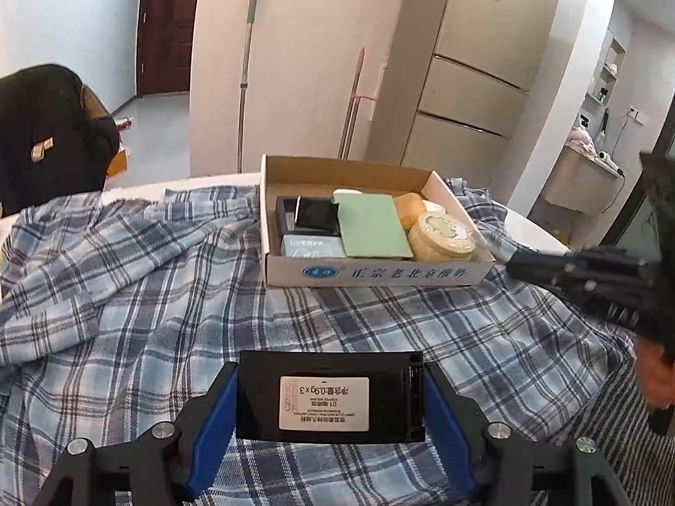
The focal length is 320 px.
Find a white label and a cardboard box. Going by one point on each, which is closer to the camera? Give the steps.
White label: at (312, 403), depth ≈ 10.7 cm
Cardboard box: at (286, 175), depth ≈ 39.3 cm
Depths: 10.7 < 39.3
Closer: white label
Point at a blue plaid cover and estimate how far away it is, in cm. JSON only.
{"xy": [127, 304], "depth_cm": 23.7}
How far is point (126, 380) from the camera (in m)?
0.188
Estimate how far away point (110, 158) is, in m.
1.030
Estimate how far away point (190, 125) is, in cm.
136.5
